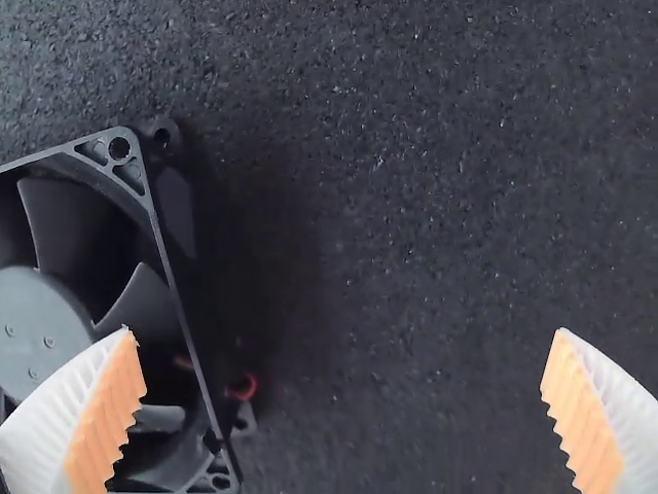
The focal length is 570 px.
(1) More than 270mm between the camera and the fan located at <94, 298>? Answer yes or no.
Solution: No.
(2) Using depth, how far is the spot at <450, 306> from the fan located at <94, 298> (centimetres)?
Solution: ~9.1cm.
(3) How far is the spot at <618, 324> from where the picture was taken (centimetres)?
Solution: ~15.0cm.
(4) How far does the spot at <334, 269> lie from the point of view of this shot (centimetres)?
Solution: ~14.6cm.
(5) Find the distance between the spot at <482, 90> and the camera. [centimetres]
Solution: ~13.1cm.
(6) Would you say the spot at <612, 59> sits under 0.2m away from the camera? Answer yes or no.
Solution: Yes.
